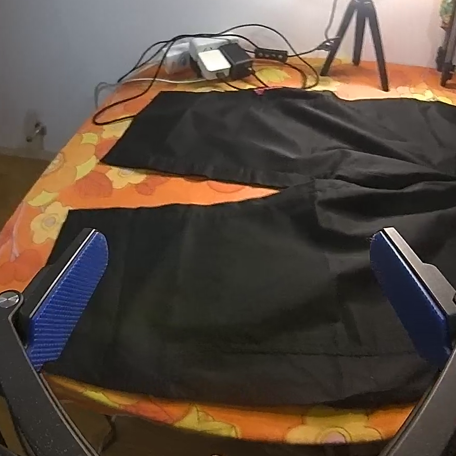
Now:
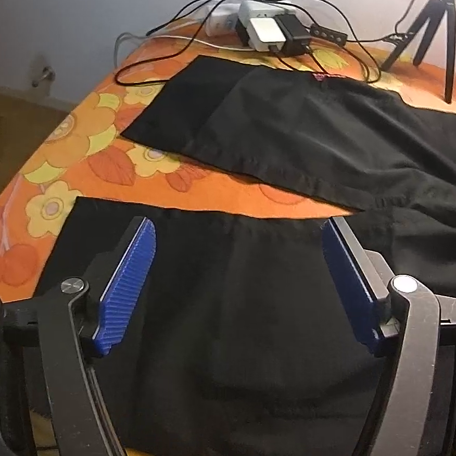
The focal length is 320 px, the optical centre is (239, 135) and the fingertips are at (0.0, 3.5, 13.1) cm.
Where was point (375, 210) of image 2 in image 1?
[301, 184]
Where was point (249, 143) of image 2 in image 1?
[199, 152]
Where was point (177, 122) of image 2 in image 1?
[142, 145]
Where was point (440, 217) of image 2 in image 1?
[362, 182]
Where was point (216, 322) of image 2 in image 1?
[174, 285]
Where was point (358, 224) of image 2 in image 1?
[283, 196]
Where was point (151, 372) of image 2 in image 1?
[124, 325]
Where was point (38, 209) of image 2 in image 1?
[39, 224]
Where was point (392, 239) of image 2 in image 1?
[314, 204]
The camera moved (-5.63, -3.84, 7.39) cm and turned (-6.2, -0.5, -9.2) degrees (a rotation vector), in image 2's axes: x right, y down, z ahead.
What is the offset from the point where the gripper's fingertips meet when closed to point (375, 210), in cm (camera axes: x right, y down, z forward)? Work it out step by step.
Same point in image 1: (301, 184)
Lens distortion: too large to triangulate
Estimated depth ≈ 25.1 cm
Right of the camera ≈ 11.6 cm
Down from the camera ≈ 6.4 cm
Offset = (right, down, depth) - fingertips = (11.6, 6.4, 25.1) - (0.0, 3.5, 13.1) = (11.6, 2.9, 12.0) cm
Between the fingers? no
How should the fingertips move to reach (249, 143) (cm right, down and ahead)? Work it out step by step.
Same point in image 1: (199, 152)
Lens distortion: small
Corrected for the turn = (199, 152) rotated by (6.2, 0.5, 9.2) degrees = (202, 111)
Shift in x = 202 - 249 = -47 px
Pixels from centre = 202 - 239 = -37 px
Depth = (focal length * move right - pixels from centre * move ahead) / shift = (320 * (-5.63) - (-37) * 7.39) / (-47) = (-1801.6 - (-273.43)) / (-47) = -1528.17 / (-47) = 32.5 cm
Right of the camera = (x - centre x) * depth / focal length = (249 - 239) * 32.5 / 320 = 1.0 cm
Down from the camera = (y - centre y) * depth / focal length = (143 - 135) * 32.5 / 320 = 0.8 cm
Offset = (right, down, depth) - fingertips = (1.0, 0.8, 32.5) - (0.0, 3.5, 13.1) = (1.0, -2.7, 19.4) cm
Between the fingers? no
